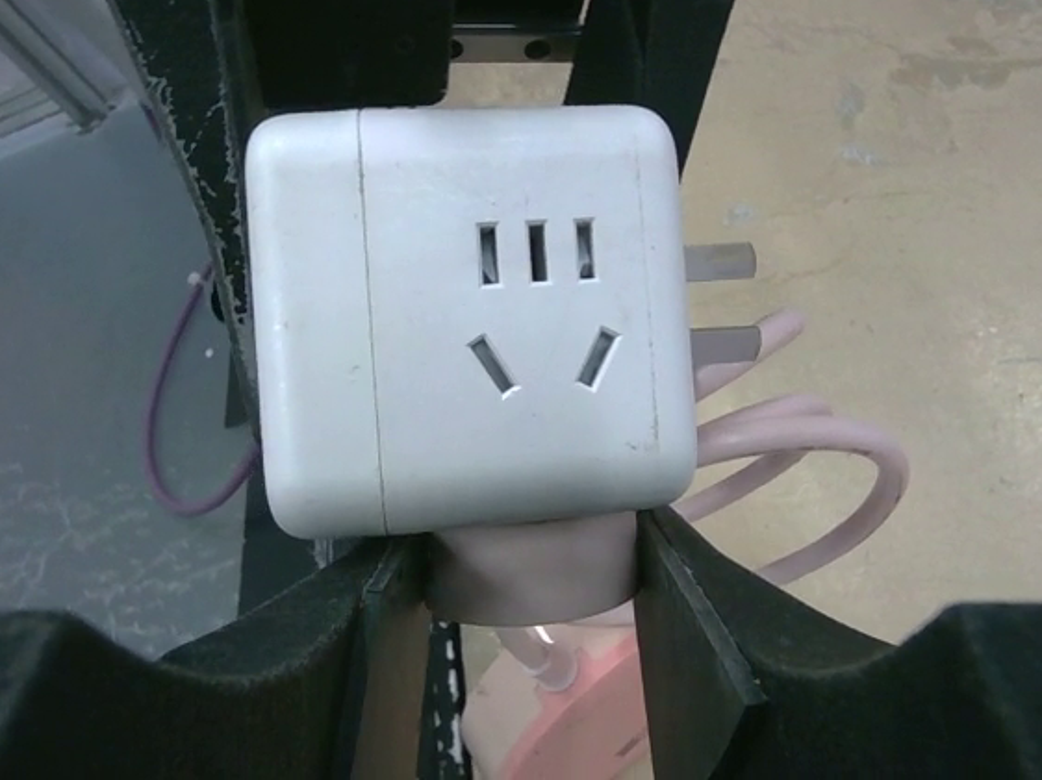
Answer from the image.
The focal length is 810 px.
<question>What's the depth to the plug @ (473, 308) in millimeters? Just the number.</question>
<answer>103</answer>
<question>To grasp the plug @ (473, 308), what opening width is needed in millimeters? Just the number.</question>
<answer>56</answer>
